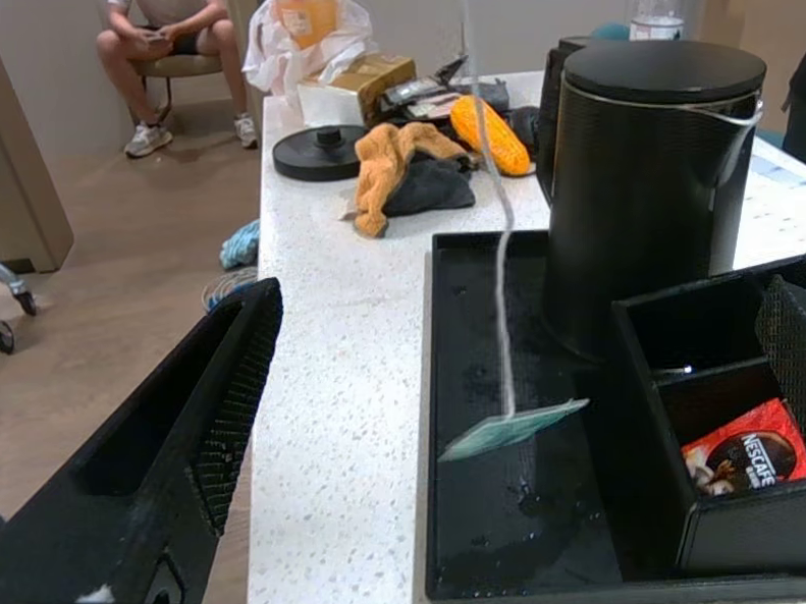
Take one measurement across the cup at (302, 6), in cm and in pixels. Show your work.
True span ≈ 7.6 cm
Opposite edges: (277, 6), (336, 6)
Apparent span = 336 − 277 = 59 px
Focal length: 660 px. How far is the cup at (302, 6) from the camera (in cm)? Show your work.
Depth = focal length × true span / apparent span = 660 × 7.6 / 59 = 85.0 cm
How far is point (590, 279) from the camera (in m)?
0.435
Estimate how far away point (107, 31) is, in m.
3.115
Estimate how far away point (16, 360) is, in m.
1.926
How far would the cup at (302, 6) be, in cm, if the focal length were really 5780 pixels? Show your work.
Depth = focal length × true span / apparent span = 5780 × 7.6 / 59 = 744.5 cm
